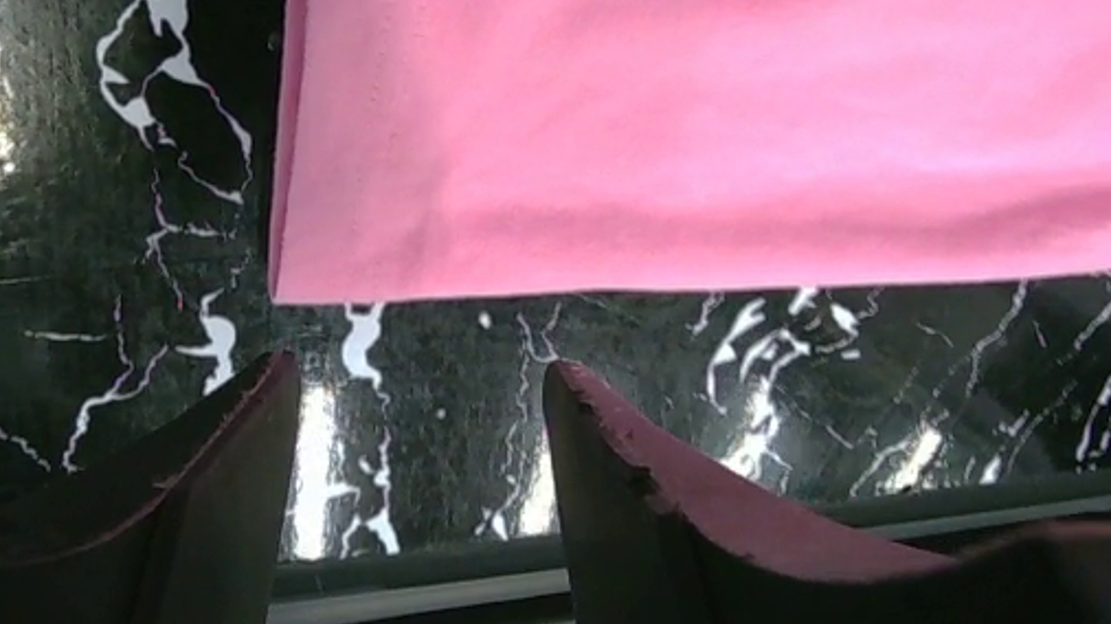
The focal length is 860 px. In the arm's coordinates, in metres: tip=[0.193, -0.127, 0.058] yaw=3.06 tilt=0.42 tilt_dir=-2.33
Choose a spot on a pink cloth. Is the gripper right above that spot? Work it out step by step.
Pink cloth: pixel (679, 7)
Spot straight below the gripper: (372, 265)
Error right in the image ≈ 0.067 m
Error up in the image ≈ 0.049 m
Image right, in the arm's axes = (cos(yaw), sin(yaw)) = (cos(3.06), sin(3.06)) = (-0.997, 0.082)
Image up, in the arm's axes = (-sin(yaw), cos(yaw)) = (-0.082, -0.997)
Move = error right × image right + error up × image up = 0.067 × (-0.997, 0.082) + 0.049 × (-0.082, -0.997) = (-0.071, -0.043) m
Target = tip + move = (0.193, -0.127) + (-0.071, -0.043) = (0.122, -0.170) m
Distance to move = √((-0.071)² + (-0.043)²) = 0.083 m
Lined up (within 0.02 m)? 0.083 ≥ 0.02, so no
